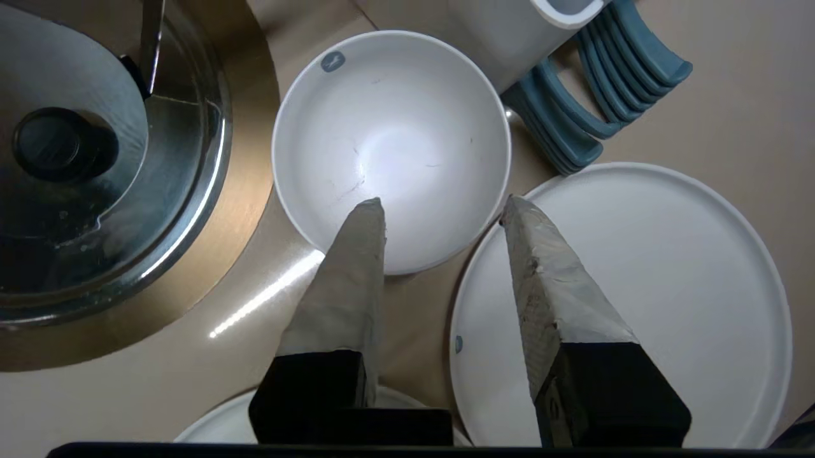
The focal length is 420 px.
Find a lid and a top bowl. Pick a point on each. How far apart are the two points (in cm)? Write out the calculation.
Lid: pixel (96, 158), depth ≈ 24.6 cm
Top bowl: pixel (391, 126), depth ≈ 22.8 cm
Difference in the image plane ≈ 17.8 cm
Depth difference = 24.6 - 22.8 = 1.8 cm
Total distance = √(difference in the image plane² + depth difference²) = √(17.8² + 1.8²) = 17.9 cm
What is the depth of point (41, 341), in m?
0.242
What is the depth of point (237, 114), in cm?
26.3
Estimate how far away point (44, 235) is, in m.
0.244
